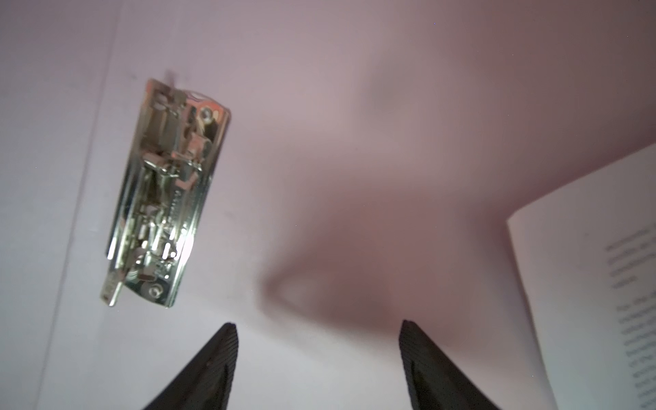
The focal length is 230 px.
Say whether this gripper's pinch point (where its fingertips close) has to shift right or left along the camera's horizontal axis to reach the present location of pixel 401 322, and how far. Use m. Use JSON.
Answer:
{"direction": "right", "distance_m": 0.042}

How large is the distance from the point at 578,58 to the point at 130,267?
0.206 m

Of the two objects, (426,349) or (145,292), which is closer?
(426,349)

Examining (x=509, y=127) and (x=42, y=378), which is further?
(x=42, y=378)

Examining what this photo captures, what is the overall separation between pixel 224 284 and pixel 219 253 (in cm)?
1.5

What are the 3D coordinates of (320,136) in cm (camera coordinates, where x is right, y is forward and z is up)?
(0.2, 9.6, 2.6)

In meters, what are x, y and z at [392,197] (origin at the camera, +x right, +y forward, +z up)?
(0.033, 0.100, 0.003)

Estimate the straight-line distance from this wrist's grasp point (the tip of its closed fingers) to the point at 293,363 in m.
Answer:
0.037

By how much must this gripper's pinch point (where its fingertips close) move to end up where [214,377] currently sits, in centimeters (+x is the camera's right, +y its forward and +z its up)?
(-3.1, -2.0, -0.2)

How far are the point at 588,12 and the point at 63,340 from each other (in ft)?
0.901

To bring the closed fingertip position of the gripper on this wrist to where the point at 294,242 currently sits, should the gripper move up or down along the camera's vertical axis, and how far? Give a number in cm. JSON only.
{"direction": "up", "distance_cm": 3.4}

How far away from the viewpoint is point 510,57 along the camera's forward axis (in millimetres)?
88

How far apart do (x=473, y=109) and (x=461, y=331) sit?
0.306 feet

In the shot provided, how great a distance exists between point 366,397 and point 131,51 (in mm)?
186

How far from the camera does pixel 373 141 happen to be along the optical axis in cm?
9.5

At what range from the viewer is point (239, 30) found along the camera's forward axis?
9.2cm

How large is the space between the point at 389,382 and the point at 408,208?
8.3 centimetres

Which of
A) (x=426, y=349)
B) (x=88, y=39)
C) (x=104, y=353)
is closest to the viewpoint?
(x=426, y=349)

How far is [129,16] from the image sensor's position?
95 mm

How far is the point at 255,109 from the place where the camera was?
97 millimetres

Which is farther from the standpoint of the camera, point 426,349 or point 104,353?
point 104,353

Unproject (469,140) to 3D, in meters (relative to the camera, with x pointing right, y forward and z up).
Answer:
(0.063, 0.094, 0.024)

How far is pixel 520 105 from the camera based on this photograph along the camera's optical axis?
90mm

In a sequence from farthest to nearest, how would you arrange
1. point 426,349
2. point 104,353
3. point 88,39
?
point 104,353 → point 88,39 → point 426,349

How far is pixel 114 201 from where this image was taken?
109mm

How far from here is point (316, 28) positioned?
0.294 ft

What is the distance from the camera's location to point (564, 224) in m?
0.097
